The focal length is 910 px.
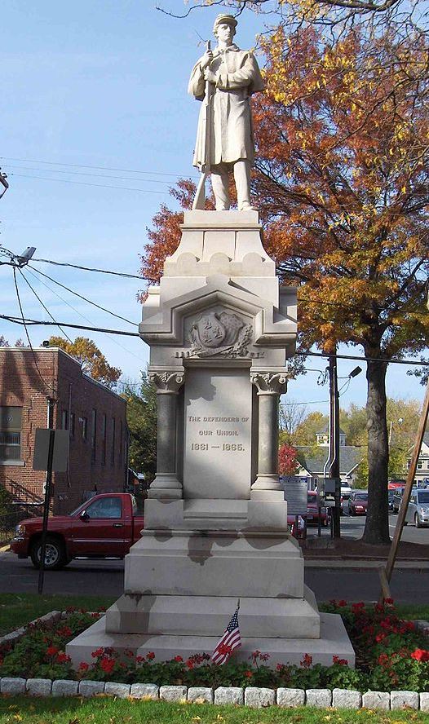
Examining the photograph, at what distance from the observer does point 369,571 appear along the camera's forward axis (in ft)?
68.6

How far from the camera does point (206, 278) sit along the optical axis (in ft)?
30.9

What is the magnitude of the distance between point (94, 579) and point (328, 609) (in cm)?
889

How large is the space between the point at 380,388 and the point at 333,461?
6.49m

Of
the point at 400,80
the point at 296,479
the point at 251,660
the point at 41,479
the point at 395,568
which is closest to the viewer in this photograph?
the point at 251,660

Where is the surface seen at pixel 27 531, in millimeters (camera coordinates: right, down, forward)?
(-4169, 3770, 20172)

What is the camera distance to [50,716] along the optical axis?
21.9 ft

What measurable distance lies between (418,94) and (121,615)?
28.6 ft

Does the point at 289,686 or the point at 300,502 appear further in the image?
the point at 300,502

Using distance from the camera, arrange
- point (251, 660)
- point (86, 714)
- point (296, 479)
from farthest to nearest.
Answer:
point (296, 479) > point (251, 660) > point (86, 714)

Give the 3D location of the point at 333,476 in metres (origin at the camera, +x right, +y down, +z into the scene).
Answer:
(4.03, 3.89, 30.77)

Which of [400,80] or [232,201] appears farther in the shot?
[232,201]

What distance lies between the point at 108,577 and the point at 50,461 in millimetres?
4867

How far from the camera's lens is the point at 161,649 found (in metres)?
8.14

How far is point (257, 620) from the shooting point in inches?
335

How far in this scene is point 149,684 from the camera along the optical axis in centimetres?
725

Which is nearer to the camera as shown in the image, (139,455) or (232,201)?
(232,201)

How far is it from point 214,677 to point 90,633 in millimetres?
1756

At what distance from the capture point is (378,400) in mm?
24828

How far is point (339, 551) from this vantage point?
23.5 metres

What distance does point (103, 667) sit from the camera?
7.52 metres

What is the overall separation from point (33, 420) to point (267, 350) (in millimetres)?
23496

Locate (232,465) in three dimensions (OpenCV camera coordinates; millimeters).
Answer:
(180, 1057, 9273)
